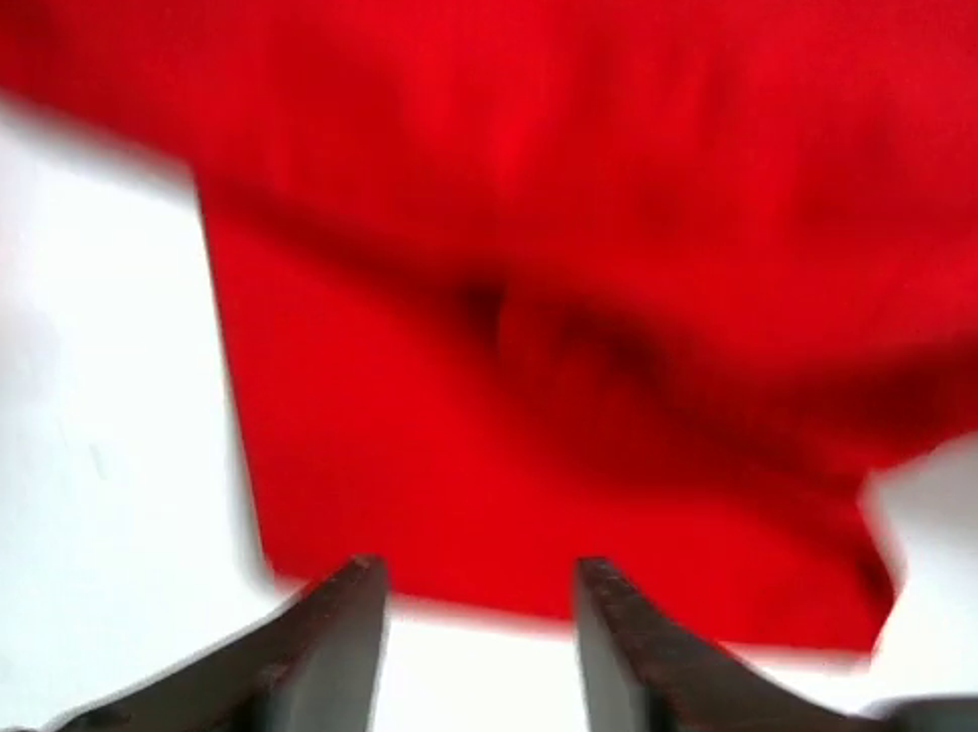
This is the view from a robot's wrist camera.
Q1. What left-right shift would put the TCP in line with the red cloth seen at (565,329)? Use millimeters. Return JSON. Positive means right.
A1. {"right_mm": 25}

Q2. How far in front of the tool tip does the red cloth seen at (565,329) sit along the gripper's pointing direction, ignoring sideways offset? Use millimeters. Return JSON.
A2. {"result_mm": 111}

